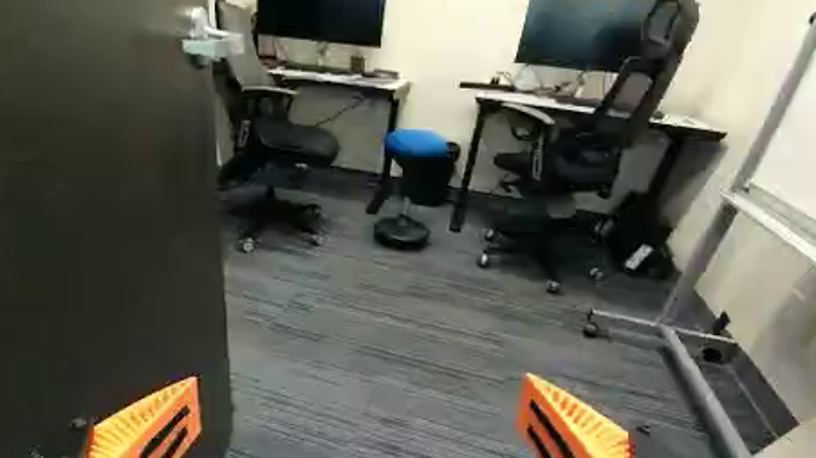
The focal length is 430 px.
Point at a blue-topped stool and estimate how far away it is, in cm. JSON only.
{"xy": [426, 155], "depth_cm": 208.7}
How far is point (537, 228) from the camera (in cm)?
255.4
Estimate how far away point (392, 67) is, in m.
2.816
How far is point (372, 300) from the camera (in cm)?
191.4
